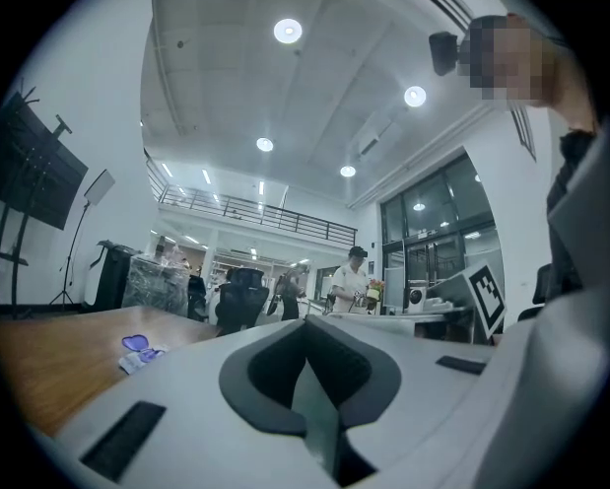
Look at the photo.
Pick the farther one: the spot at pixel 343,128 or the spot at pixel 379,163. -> The spot at pixel 379,163.
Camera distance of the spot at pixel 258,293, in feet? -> Approximately 4.2 ft.
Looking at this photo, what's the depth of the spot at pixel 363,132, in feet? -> Approximately 11.2 ft.
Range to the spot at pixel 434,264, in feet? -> Approximately 10.6 ft.
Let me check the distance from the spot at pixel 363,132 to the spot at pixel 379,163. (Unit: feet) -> Approximately 4.8 ft.
